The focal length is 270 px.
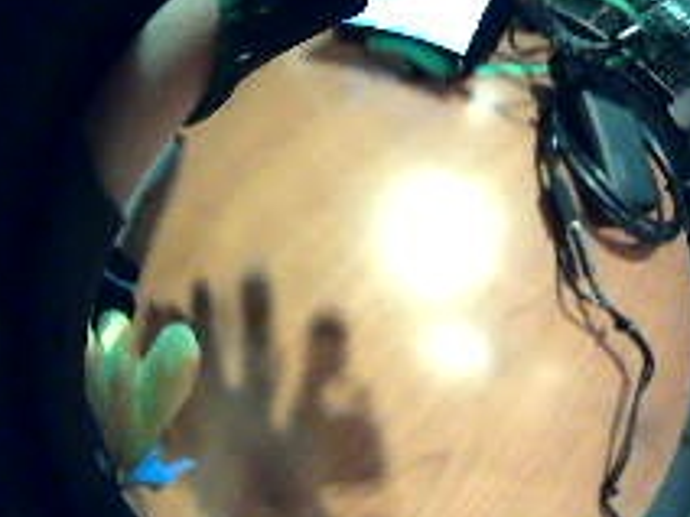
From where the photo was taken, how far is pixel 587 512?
7.1 centimetres

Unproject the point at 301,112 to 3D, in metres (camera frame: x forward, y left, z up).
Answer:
(0.194, 0.043, 0.112)

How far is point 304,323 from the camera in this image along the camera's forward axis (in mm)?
148

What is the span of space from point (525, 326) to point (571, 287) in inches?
1.80

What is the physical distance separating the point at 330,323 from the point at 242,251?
0.073 meters

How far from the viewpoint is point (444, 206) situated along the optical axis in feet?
0.504

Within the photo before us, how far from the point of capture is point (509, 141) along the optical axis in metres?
0.162

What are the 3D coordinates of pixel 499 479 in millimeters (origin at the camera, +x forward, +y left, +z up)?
(103, -81, -135)

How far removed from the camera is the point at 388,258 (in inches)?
5.89

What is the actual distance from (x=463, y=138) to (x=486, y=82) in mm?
80

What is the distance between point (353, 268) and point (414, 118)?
0.385 feet

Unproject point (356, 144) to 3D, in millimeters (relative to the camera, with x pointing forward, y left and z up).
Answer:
(175, -3, 77)

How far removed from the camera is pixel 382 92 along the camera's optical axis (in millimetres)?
188

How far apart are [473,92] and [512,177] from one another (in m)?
0.089

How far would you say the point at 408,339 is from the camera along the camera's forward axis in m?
0.136

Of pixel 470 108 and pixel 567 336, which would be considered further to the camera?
pixel 470 108

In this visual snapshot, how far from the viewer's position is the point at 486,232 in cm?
14.5

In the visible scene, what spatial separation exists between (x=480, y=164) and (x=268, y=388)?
0.193m

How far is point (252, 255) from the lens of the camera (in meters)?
0.165
